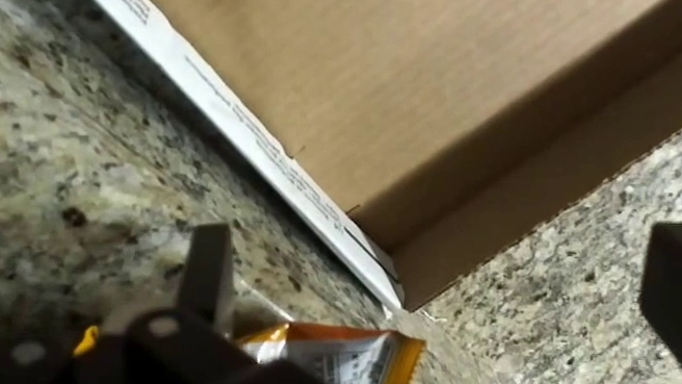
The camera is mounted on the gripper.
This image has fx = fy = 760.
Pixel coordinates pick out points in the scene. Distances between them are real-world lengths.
[request] How far are pixel (580, 206) and pixel (423, 331) from each other?
[reply] 109mm.
[request] How far are pixel (138, 25) and pixel (308, 50) from each other?
[reply] 84mm.
[request] How far are pixel (589, 64) and pixel (309, 76) from each other?
[reply] 135mm.
[request] Of the two, pixel (589, 64) and pixel (138, 25), which is closest to the camera?
[reply] Pixel (138, 25).
[request] Report the depth difference of pixel (580, 206) with respect to pixel (308, 50).
[reply] 83mm.
[request] Tell me the distance from the viewpoint to pixel (309, 76).
[reply] 340mm.
